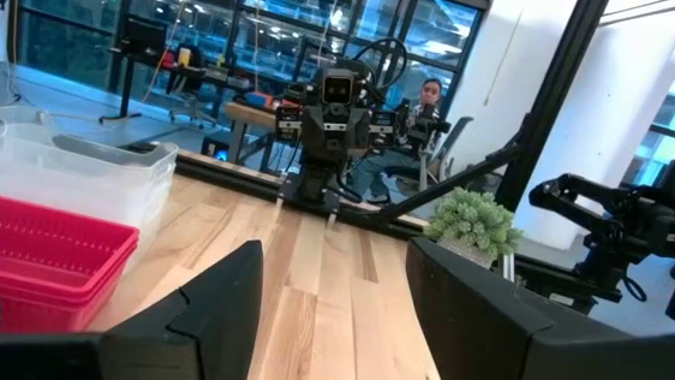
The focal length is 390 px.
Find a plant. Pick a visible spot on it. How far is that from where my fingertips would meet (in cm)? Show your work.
Where the fingertips would meet: at (334, 257), depth: about 11.0 cm
Plant: at (471, 220), depth: about 62.7 cm
Forward = object depth - fingertip depth = 62.7 - 11.0 = 51.7 cm
Right of the fingertips: about 27.0 cm
Down from the fingertips: about 3.2 cm
Distance = sqrt(forward^2 + right^2 + down^2) = sqrt(51.7^2 + 27.0^2 + 3.2^2) = 58.4 cm
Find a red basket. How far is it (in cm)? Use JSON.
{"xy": [34, 256], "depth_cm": 36.5}
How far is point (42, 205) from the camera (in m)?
0.372
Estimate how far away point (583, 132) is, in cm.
374.2
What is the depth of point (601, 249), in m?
0.781
